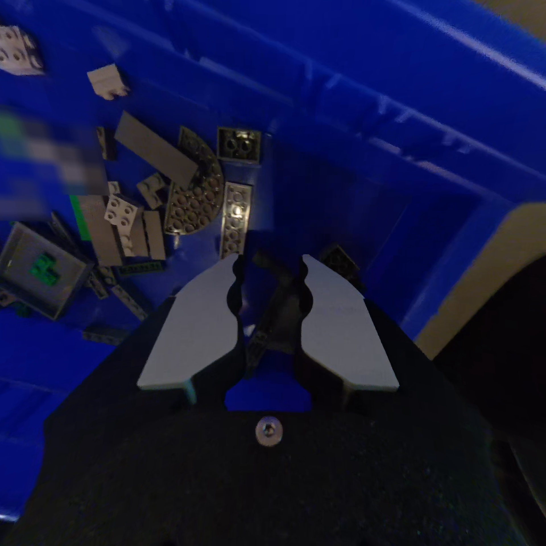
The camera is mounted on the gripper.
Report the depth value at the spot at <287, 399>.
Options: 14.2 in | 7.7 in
7.7 in

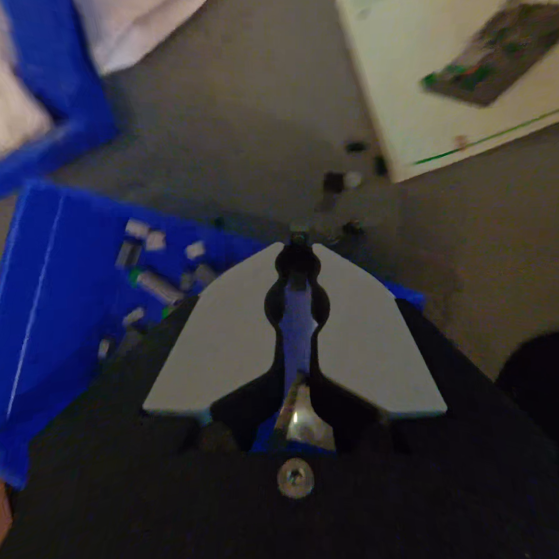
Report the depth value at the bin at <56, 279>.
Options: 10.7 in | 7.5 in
10.7 in

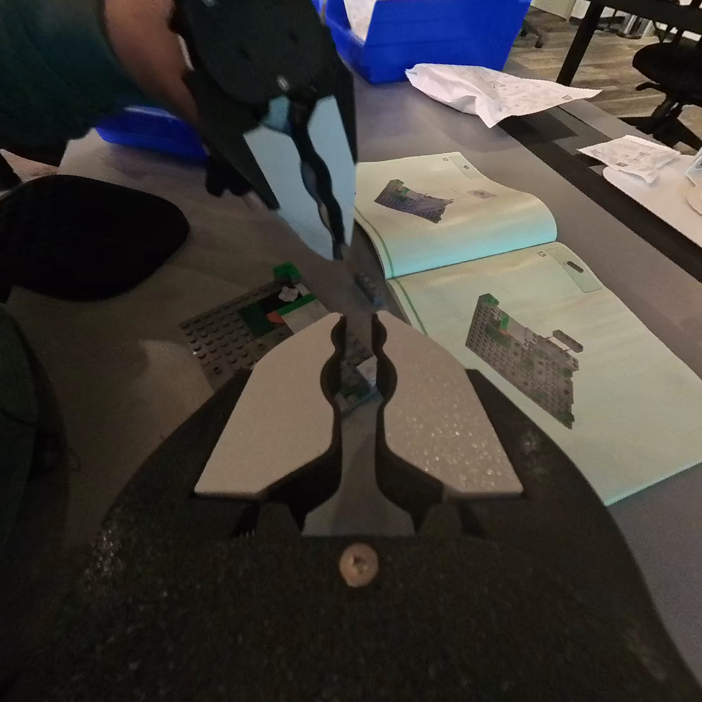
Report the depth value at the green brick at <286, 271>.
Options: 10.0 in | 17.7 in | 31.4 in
10.0 in

